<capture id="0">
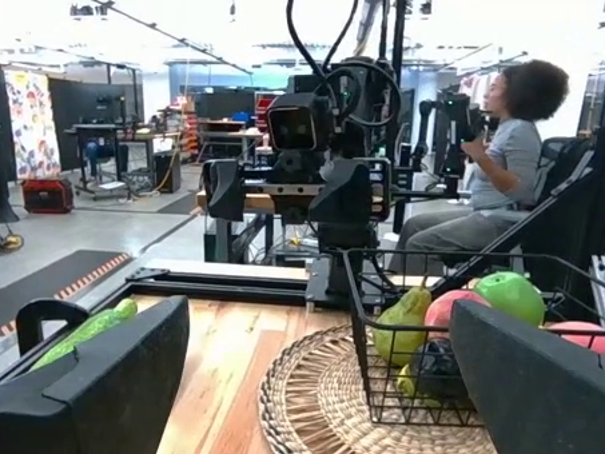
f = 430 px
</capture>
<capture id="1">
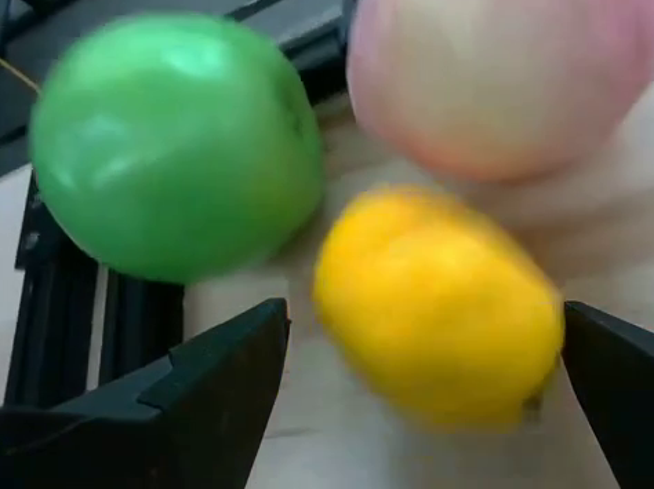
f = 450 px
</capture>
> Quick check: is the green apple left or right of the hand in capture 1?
left
